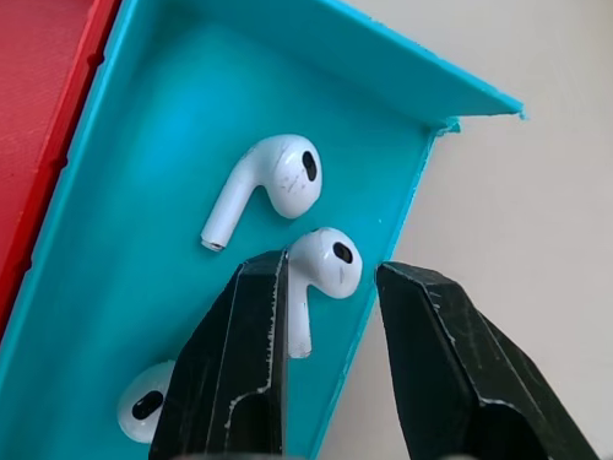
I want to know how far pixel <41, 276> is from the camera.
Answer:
Approximately 7.7 cm.
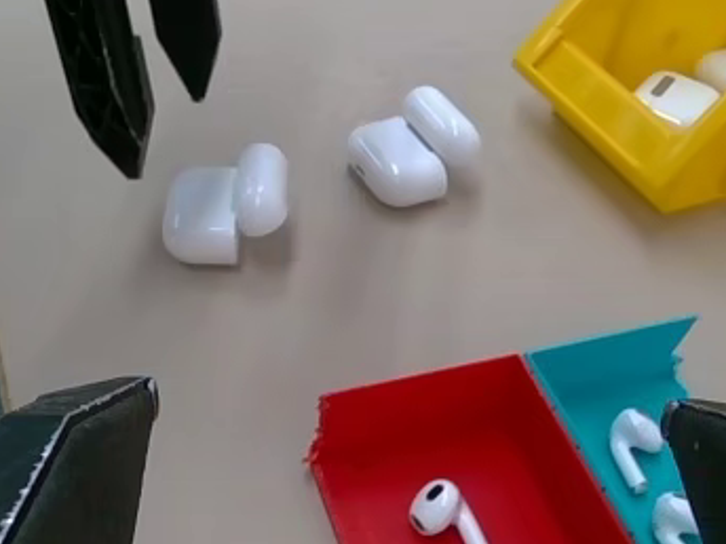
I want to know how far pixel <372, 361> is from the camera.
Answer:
Approximately 31.3 cm.
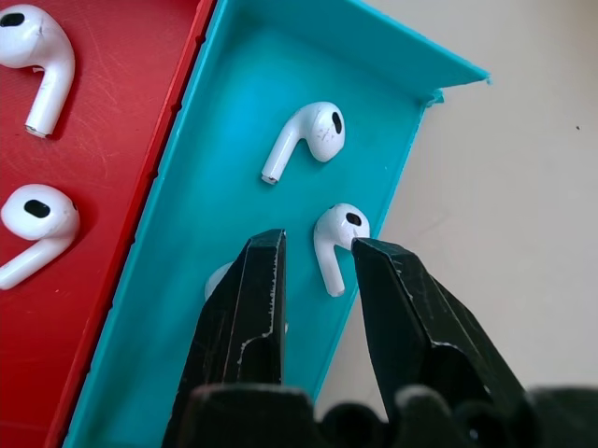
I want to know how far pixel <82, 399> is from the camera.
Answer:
Approximately 9.1 cm.
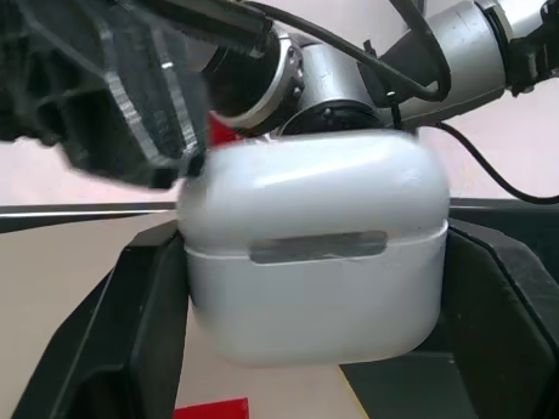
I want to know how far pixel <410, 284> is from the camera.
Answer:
Approximately 8.8 cm.
